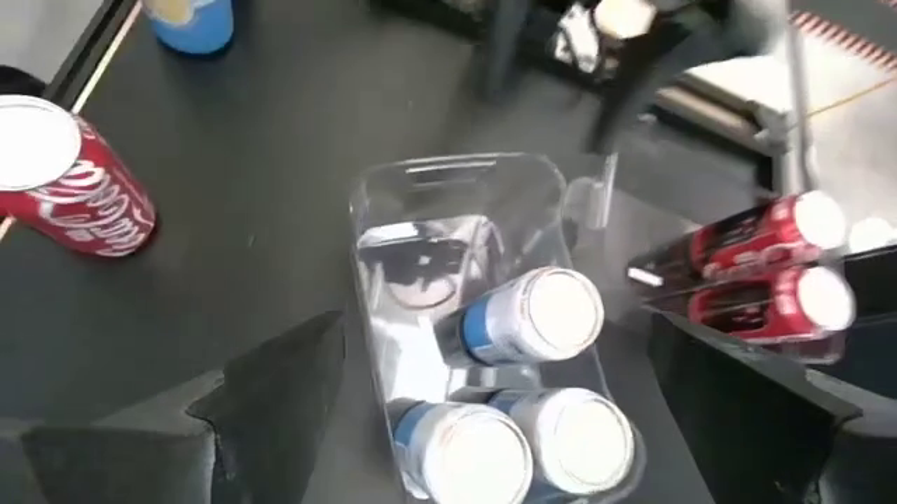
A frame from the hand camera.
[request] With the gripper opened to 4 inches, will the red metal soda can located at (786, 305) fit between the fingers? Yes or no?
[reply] yes
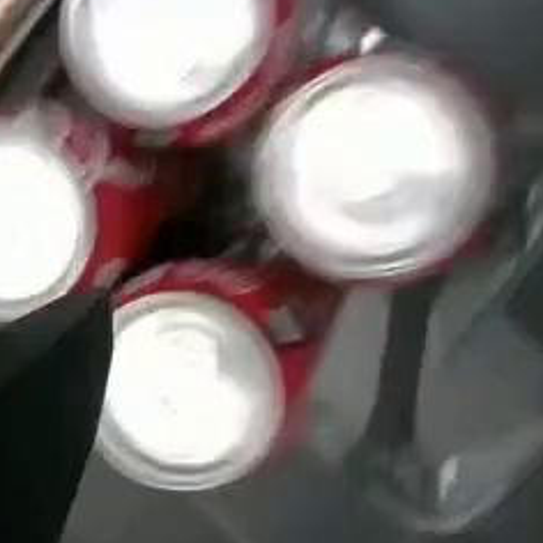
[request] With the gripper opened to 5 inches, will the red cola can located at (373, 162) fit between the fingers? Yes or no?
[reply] yes
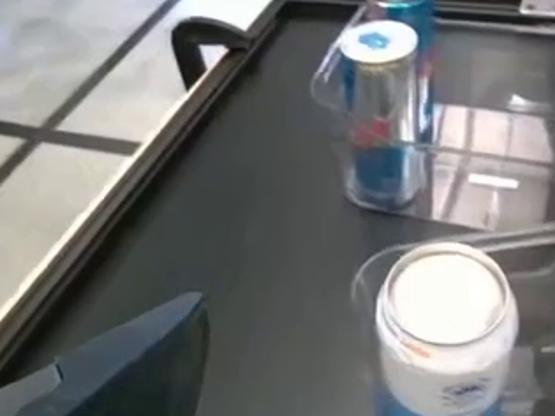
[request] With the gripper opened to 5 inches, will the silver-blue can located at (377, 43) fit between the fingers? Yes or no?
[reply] yes
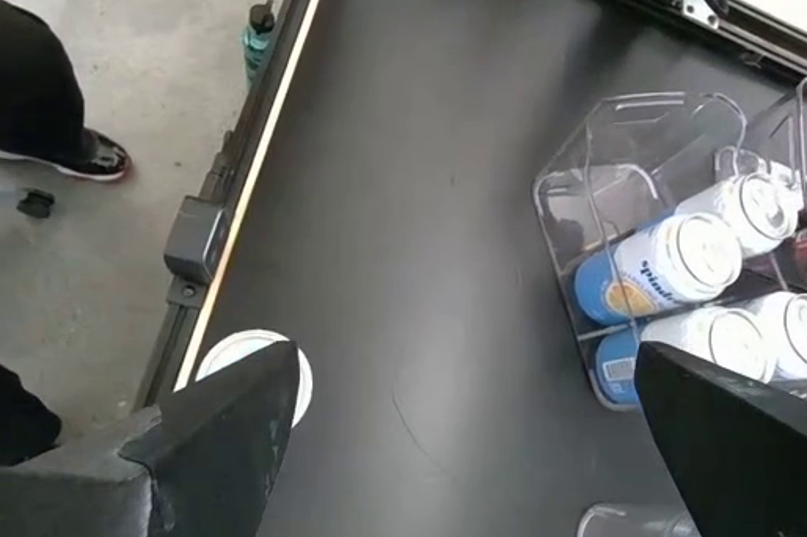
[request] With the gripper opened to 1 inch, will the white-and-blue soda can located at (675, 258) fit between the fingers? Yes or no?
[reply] no
